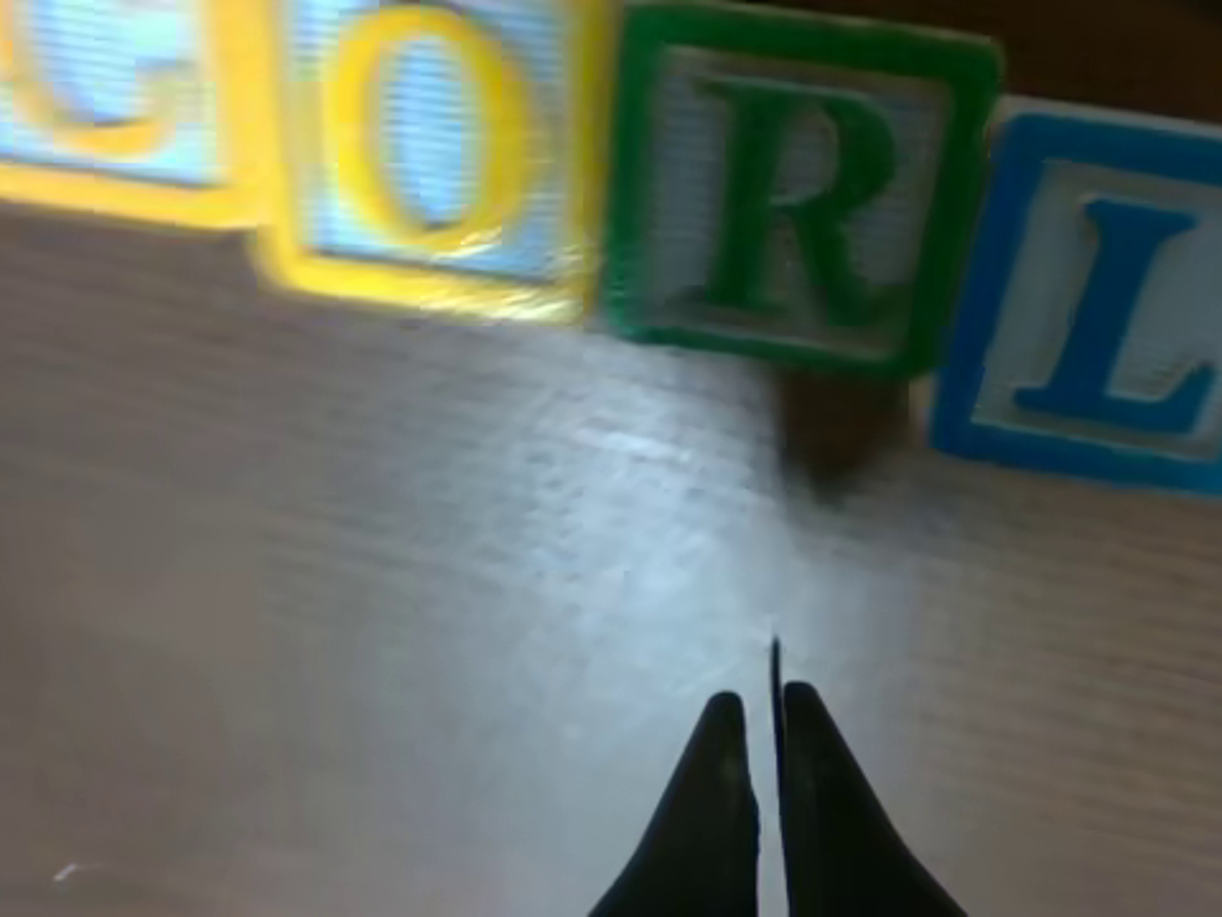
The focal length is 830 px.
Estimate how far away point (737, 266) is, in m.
0.071
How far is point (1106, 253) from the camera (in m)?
0.068
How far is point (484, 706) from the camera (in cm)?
13.6
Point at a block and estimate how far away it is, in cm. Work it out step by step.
Location: (1172, 230)
Edge pixels: (1123, 481), (1190, 123)
Apparent span = √((1190 - 1123)² + (481 - 123)²) = 364 px
Actual span ≈ 3.1 cm
Depth = focal length × actual span / apparent span = 830 × 3.1 / 364 = 7.1 cm
